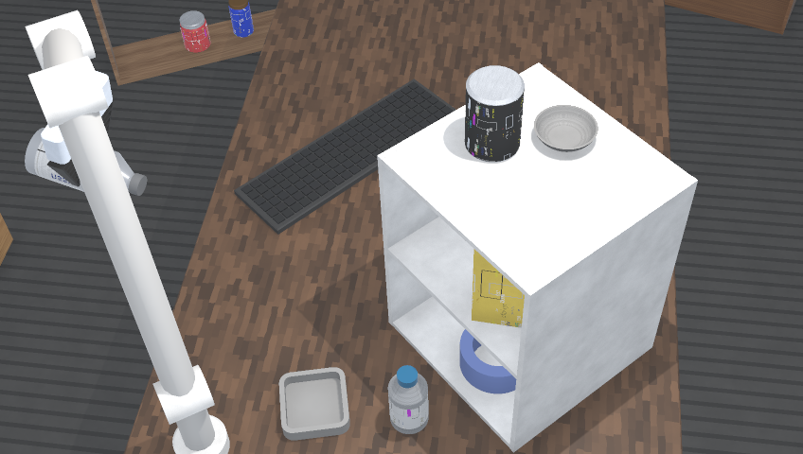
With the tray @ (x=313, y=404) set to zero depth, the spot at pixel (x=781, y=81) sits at 1.34 meters.
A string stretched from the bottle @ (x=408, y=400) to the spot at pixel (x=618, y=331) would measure 0.32 meters.
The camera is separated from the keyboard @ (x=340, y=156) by 1.91 meters.
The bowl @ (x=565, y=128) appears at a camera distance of 1.41 meters.
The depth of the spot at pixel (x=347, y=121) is 1.97 meters.
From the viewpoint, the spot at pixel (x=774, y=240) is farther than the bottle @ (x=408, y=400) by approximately 1.07 meters.
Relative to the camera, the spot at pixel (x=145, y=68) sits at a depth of 3.03 meters.
